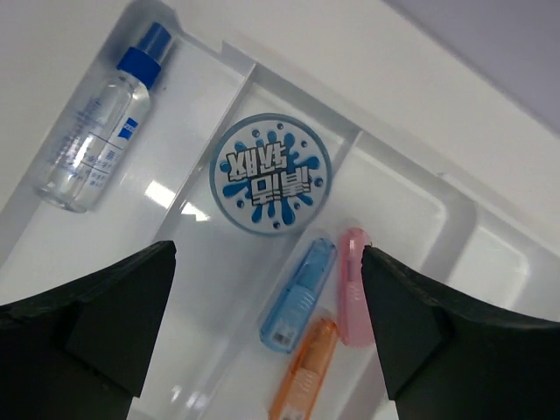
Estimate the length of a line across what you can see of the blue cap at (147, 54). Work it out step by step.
True span ≈ 3.6 cm
Opposite edges: (134, 75), (165, 28)
Apparent span = √((165 − 134)² + (75 − 28)²) = 56 px
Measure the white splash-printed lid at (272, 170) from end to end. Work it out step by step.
True span ≈ 6.2 cm
Opposite edges: (243, 228), (298, 120)
Apparent span = √((298 − 243)² + (228 − 120)²) = 121 px
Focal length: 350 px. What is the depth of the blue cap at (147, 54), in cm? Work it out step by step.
Distance = focal length × true span ÷ apparent span = 350 × 3.6 ÷ 56 = 22.5 cm
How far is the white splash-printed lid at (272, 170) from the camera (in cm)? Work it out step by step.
Distance = focal length × true span ÷ apparent span = 350 × 6.2 ÷ 121 = 17.9 cm
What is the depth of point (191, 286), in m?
0.24
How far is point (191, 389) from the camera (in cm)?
24.0
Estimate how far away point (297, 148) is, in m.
0.18
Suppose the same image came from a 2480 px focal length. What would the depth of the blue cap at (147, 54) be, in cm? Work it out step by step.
Distance = focal length × true span ÷ apparent span = 2480 × 3.6 ÷ 56 = 159.4 cm
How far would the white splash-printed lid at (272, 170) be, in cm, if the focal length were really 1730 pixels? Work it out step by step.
Distance = focal length × true span ÷ apparent span = 1730 × 6.2 ÷ 121 = 88.6 cm
